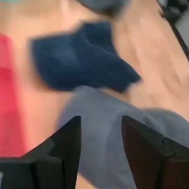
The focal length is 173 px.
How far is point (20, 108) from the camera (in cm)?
27.7
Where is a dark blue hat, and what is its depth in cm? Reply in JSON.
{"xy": [82, 58], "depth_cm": 30.8}
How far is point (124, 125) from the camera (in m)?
0.10
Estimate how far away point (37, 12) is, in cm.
41.3
